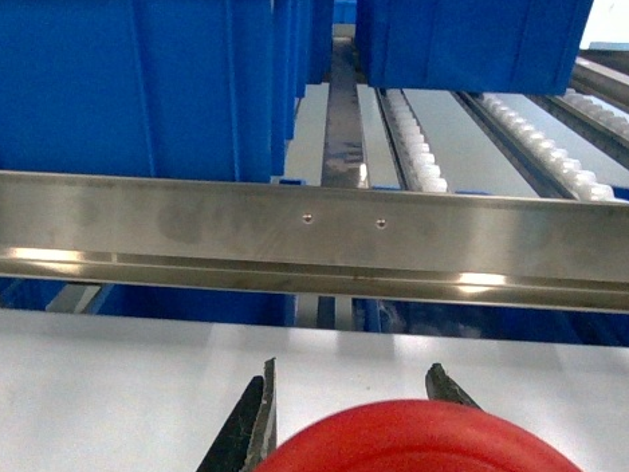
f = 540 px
The difference in camera distance, the point at (353, 382) minus the point at (331, 448), is 41.4 cm.
From the viewpoint of this photo, the steel rail at (289, 232) is 41.4 cm away.
Measured from the camera, the point at (451, 103) is 85.6 cm away.
In terms of distance to the camera, between the point at (262, 410) and the point at (146, 6) the larger belongs to the point at (146, 6).
